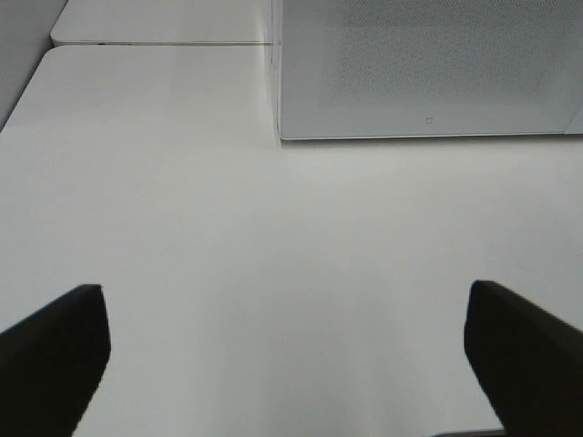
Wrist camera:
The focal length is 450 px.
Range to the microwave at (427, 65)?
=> 0.458 m.
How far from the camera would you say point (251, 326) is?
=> 0.386 m.
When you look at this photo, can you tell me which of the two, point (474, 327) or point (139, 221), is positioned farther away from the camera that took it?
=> Point (139, 221).
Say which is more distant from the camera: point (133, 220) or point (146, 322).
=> Point (133, 220).
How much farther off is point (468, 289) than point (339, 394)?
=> 0.060 m.
